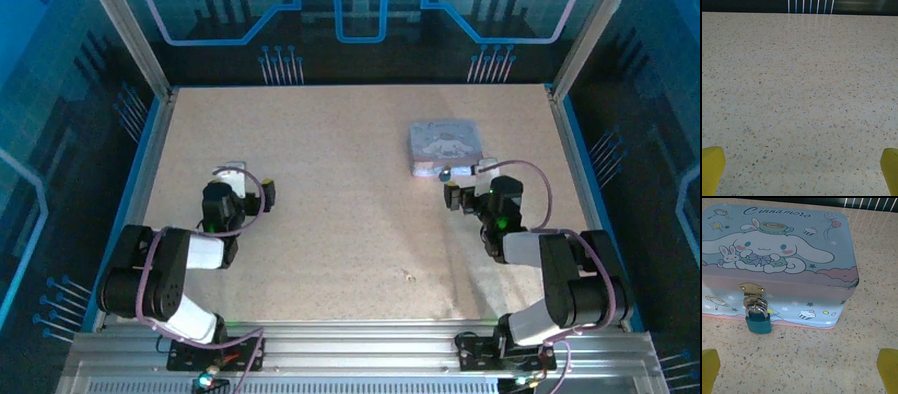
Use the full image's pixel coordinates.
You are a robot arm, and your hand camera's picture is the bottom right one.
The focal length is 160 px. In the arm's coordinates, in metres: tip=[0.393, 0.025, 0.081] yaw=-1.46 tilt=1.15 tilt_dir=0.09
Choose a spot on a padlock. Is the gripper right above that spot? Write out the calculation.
Padlock: at (758, 322)
Spot straight below the gripper: (794, 383)
Error right in the image ≈ -0.036 m
Error up in the image ≈ 0.049 m
Image right, in the arm's axes = (cos(yaw), sin(yaw)) = (cos(-1.46), sin(-1.46)) = (0.111, -0.994)
Image up, in the arm's axes = (-sin(yaw), cos(yaw)) = (0.994, 0.111)
Move = error right × image right + error up × image up = -0.036 × (0.111, -0.994) + 0.049 × (0.994, 0.111) = (0.045, 0.041) m
New position = tip + move = (0.393, 0.025) + (0.045, 0.041) = (0.438, 0.066) m
Distance to move = √(0.045² + 0.041²) = 0.061 m
Lined up (within 0.02 m)? 0.061 ≥ 0.02, so no
